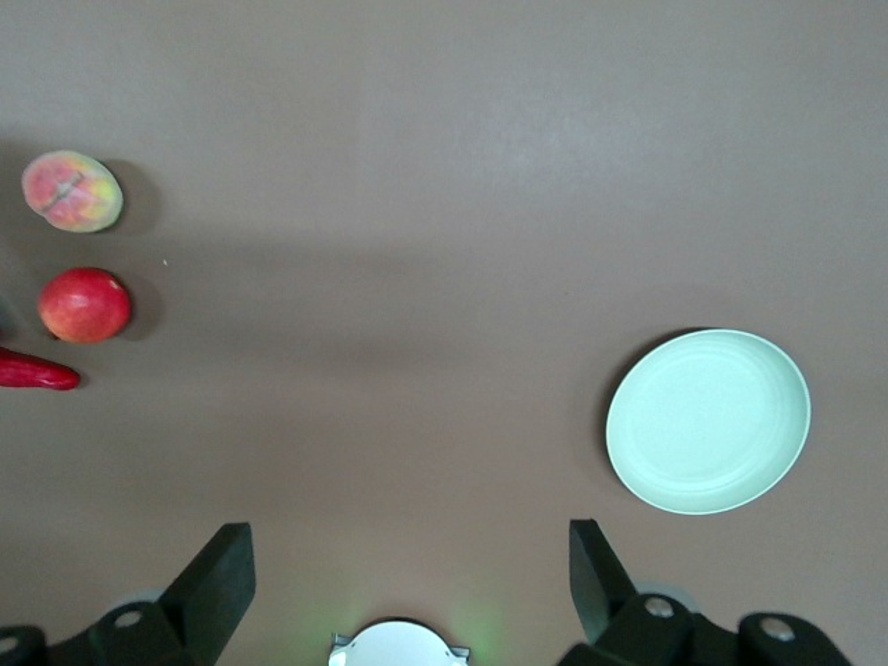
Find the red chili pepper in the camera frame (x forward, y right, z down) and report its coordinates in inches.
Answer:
(22.5, -18.0, 1.5)
